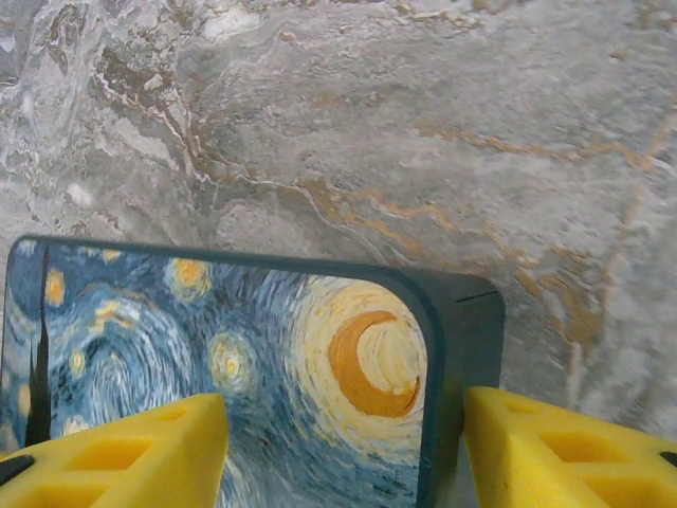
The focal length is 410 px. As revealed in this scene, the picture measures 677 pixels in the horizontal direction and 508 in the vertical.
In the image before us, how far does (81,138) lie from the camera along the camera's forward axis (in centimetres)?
27.6

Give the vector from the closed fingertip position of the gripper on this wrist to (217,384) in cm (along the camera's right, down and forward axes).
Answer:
(-3.4, 0.0, 1.7)

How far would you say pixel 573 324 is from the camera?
0.125 meters

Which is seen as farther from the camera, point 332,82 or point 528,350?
point 332,82

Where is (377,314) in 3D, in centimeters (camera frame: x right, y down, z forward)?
(0.8, 1.3, 8.8)

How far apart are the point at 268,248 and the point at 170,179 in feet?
0.264

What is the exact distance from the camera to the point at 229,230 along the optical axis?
0.201 metres

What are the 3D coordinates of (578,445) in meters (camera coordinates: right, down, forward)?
(0.041, 0.033, 0.071)

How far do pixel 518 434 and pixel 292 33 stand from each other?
7.11 inches

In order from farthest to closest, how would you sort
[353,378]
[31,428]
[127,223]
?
[127,223] → [31,428] → [353,378]

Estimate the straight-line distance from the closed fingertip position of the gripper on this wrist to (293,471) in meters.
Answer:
0.021

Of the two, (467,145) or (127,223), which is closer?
(467,145)

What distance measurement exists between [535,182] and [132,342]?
0.137 meters

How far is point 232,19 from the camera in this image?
0.205 m

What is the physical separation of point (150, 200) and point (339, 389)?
0.621ft

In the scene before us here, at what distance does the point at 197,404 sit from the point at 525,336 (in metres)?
0.101

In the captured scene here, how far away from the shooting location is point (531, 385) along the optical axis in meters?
0.131

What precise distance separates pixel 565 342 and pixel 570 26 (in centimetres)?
9.8

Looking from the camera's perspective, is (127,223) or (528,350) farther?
(127,223)

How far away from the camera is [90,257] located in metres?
0.139

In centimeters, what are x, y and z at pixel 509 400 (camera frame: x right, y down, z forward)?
(3.4, 3.0, 8.3)

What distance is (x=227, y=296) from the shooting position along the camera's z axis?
11.0cm

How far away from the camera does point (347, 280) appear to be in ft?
0.303

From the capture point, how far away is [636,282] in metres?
0.117

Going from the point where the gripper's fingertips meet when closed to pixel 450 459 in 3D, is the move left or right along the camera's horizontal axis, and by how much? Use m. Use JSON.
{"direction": "right", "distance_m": 0.022}

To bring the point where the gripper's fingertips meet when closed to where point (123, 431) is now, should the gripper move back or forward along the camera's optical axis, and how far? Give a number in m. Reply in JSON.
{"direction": "back", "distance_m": 0.021}

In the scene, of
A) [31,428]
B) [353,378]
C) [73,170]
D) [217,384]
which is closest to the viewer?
[353,378]
